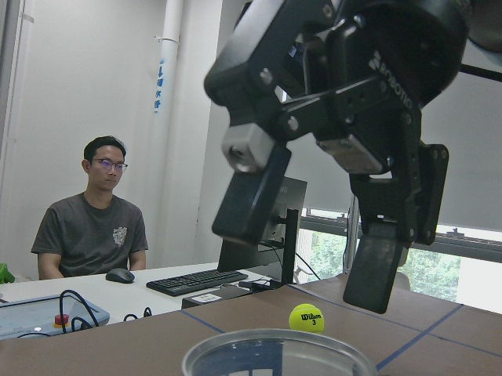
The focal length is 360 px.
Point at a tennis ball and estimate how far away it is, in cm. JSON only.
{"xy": [306, 316], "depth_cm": 69.7}
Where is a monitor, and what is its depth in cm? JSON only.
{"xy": [279, 246], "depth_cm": 128.9}
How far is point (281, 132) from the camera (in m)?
0.134
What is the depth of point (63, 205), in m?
1.603
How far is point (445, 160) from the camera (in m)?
0.209
